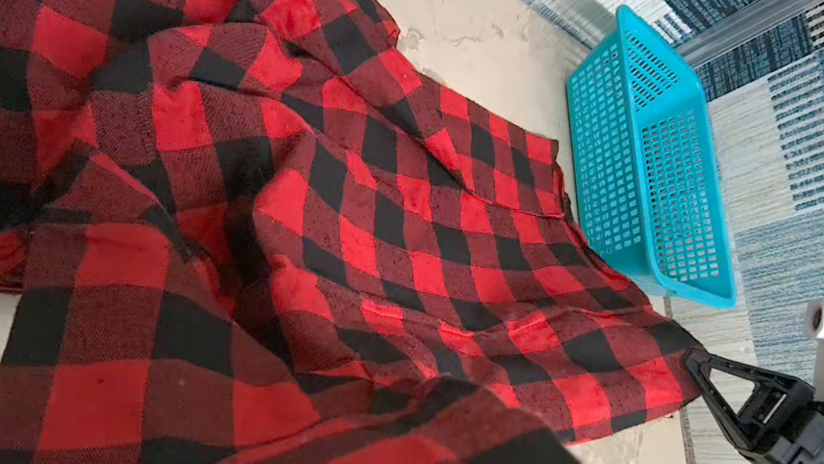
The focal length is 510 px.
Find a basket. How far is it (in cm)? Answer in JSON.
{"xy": [675, 169], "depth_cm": 81.0}
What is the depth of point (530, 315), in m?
0.47
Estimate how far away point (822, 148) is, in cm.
71.5
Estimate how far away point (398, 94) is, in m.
0.45
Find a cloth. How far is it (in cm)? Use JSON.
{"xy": [150, 20], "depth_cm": 35.3}
